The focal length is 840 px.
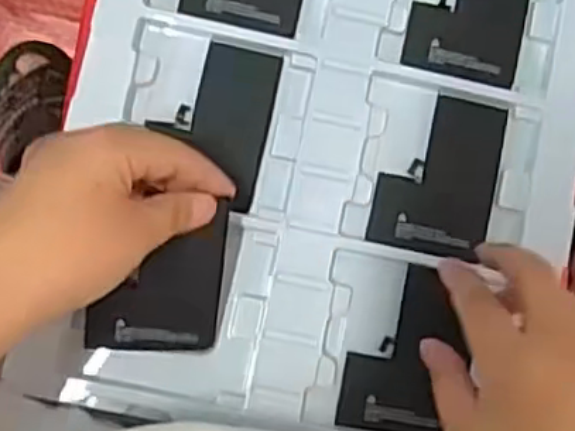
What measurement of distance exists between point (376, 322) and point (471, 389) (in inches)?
3.38

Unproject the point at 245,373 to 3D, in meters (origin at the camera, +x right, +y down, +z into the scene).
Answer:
(-0.022, 0.083, 0.444)

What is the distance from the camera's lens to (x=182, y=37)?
46.0 cm

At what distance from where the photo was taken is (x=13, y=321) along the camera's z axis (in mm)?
313

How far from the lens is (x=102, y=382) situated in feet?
1.459

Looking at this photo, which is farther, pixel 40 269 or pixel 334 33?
pixel 334 33

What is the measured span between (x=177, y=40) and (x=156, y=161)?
115 millimetres

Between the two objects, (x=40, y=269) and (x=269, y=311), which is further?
(x=269, y=311)

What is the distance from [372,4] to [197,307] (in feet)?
0.628

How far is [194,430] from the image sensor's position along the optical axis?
38.7 cm

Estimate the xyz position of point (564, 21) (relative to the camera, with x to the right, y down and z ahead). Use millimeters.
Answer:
(158, -110, 470)

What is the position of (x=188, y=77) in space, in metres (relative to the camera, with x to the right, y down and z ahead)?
(-0.054, -0.076, 0.461)

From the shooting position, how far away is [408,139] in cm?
46.4

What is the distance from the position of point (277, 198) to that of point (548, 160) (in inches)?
6.00

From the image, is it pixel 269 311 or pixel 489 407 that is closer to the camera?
pixel 489 407

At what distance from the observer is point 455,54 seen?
1.537 feet

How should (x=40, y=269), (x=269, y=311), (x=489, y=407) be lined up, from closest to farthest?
(x=40, y=269), (x=489, y=407), (x=269, y=311)

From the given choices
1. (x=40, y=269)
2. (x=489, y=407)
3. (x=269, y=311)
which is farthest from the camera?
(x=269, y=311)

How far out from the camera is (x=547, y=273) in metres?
0.372

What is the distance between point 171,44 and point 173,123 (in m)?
0.043

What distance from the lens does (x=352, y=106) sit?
45.9 centimetres

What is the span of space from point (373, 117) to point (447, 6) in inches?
3.11

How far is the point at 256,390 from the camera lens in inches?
17.30
